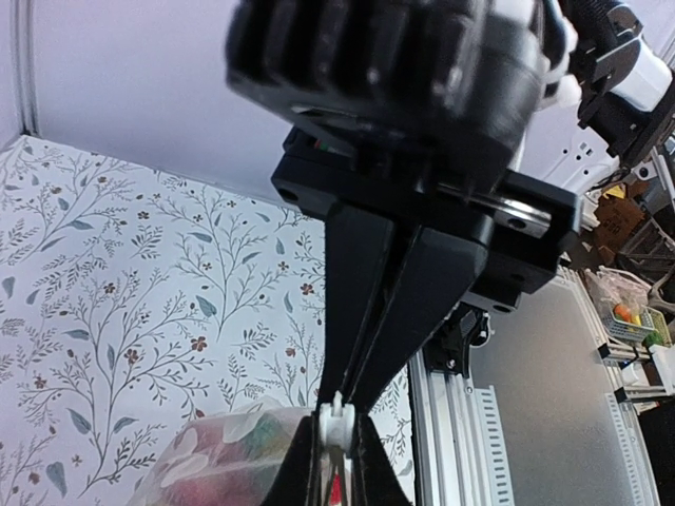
Query: Of the surface at (96, 286) and the surface at (602, 108), is the latter farther from the camera?
A. No
B. Yes
Result: A
Query: distance from camera to the surface at (387, 490)?
A. 112 millimeters
B. 31 millimeters
C. 59 millimeters
Result: C
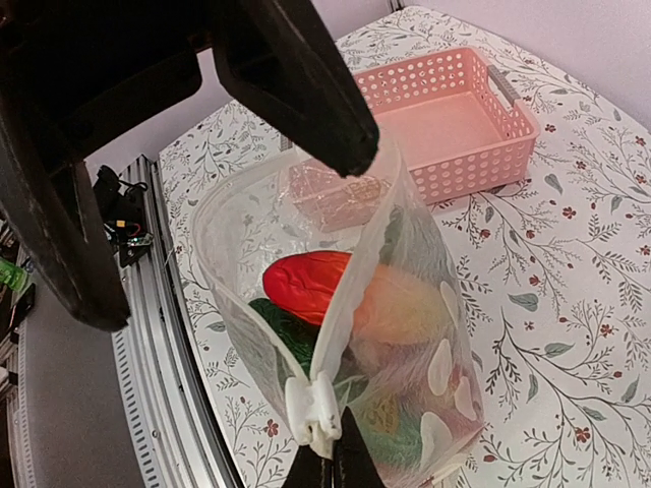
Query: Of the surface at (615, 344) and the surface at (64, 438), is the latter farther from the camera?
A. Yes
B. No
Result: A
Query: distance from camera to the surface at (496, 181)?
A. 1495 millimeters
B. 742 millimeters
C. 369 millimeters
Result: C
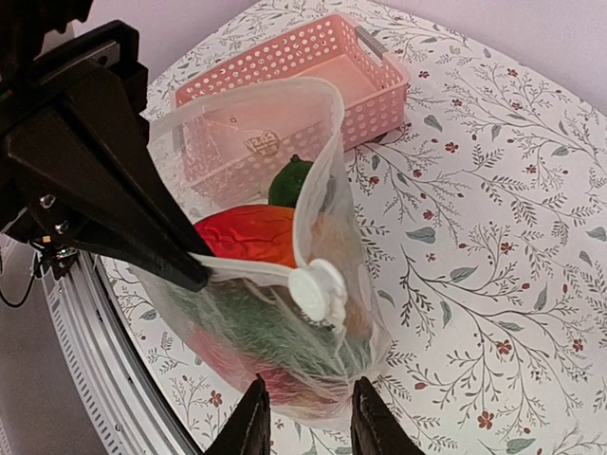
Query: Of the surface at (461, 354) and the surface at (354, 112), is the latter farther from the camera?
A. No
B. Yes
Result: B
Query: distance from camera to the surface at (495, 304)?
A. 948 millimeters
B. 286 millimeters
C. 157 millimeters
D. 520 millimeters
Result: B
